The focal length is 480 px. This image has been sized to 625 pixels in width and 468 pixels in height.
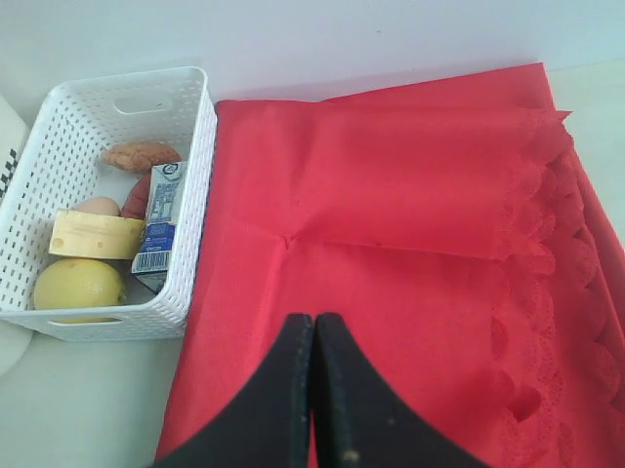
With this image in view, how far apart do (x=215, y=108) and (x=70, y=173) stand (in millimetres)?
140

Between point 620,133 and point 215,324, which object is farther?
point 620,133

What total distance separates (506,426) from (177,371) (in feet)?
0.69

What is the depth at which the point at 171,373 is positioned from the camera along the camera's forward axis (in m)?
0.36

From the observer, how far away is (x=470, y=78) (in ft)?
1.42

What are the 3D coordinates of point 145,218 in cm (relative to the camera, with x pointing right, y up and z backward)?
(-13.2, -0.3, -38.6)

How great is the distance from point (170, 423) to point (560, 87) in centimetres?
41.6

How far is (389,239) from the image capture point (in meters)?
0.37

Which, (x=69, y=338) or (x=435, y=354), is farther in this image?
(x=69, y=338)

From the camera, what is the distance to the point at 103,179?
0.47 metres

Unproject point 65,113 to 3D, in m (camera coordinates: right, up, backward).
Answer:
(-0.217, 0.091, -0.432)

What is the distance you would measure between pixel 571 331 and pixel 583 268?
4.4 cm

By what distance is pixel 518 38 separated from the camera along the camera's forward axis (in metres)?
0.41

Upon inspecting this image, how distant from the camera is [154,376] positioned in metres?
0.36

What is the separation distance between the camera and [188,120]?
1.468ft

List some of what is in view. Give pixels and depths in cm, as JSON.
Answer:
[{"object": "small milk carton", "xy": [161, 214], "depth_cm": 37.5}, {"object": "lemon", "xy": [78, 285], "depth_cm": 35.3}]

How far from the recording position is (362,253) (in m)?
0.37

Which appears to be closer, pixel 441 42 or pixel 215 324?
pixel 215 324
